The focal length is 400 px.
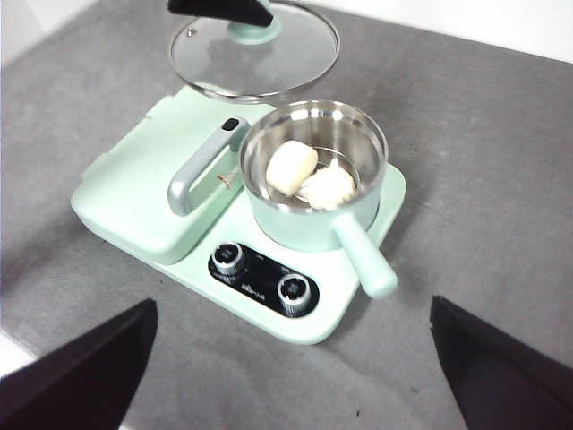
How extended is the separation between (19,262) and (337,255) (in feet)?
1.398

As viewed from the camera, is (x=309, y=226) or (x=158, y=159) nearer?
(x=309, y=226)

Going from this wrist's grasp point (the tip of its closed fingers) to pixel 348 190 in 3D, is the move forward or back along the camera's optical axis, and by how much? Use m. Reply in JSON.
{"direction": "forward", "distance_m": 0.301}

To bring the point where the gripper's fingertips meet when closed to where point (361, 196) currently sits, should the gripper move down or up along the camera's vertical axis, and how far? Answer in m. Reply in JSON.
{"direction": "up", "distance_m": 0.046}

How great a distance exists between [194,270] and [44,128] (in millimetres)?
443

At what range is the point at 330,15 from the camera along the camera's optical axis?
2.631ft

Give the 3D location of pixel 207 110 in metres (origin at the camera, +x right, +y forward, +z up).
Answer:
(-0.116, 0.543, 0.139)

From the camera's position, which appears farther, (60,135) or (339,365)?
(60,135)

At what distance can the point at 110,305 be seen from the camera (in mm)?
495

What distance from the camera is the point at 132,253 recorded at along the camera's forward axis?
47.5 centimetres

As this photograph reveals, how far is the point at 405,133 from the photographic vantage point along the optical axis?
612 mm

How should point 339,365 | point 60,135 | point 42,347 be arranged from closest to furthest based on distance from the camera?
point 339,365
point 42,347
point 60,135

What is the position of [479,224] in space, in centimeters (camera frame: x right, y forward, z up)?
(23.5, 51.3, -1.3)

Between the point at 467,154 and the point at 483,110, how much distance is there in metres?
0.097

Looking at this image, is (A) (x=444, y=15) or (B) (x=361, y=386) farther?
(A) (x=444, y=15)

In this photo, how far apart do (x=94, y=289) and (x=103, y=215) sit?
0.108 m

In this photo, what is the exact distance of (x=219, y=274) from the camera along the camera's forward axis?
44.1 centimetres

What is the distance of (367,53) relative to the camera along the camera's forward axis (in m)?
0.727

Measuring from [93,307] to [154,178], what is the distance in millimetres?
175

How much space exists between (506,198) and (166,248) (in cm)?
43.0

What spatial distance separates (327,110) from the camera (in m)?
0.459

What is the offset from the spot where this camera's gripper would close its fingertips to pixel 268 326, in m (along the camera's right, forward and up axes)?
(-0.027, 0.285, -0.084)

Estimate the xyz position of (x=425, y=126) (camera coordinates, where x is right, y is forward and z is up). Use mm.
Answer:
(200, 615, 132)

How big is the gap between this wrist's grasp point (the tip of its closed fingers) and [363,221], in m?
0.311

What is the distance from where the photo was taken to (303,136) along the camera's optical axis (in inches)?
18.93

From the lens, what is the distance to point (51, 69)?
777 mm

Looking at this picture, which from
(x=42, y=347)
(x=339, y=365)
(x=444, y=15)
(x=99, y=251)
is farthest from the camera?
(x=444, y=15)
